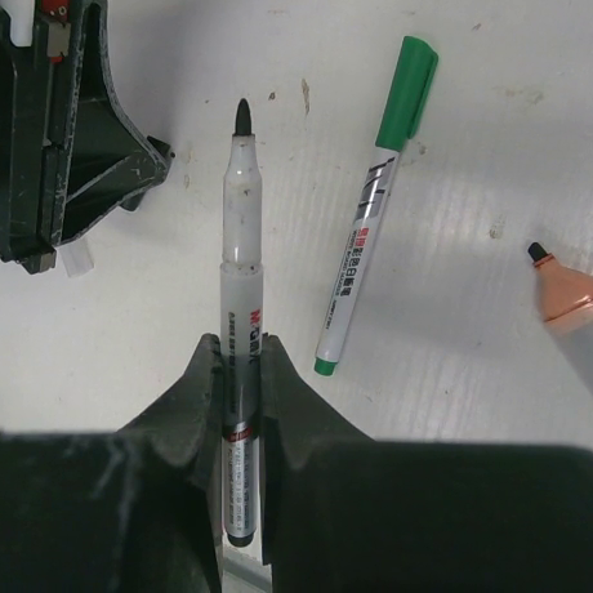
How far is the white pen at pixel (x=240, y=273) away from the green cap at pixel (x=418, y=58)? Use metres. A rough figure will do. Roughly 0.13 metres.
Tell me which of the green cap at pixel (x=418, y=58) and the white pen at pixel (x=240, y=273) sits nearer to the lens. the white pen
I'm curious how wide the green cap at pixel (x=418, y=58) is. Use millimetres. 14 millimetres, roughly.
